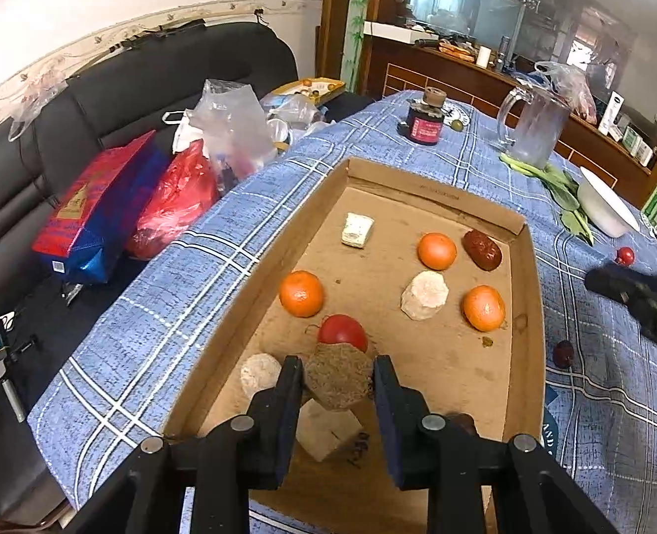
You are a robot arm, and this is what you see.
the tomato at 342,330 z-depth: 18.2 cm
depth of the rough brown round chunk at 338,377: 10.5 cm
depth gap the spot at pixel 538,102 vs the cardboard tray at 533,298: 13.7 cm
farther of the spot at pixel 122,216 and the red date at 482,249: The spot at pixel 122,216
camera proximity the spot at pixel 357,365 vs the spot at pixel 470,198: The spot at pixel 357,365
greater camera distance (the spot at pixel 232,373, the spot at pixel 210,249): The spot at pixel 210,249
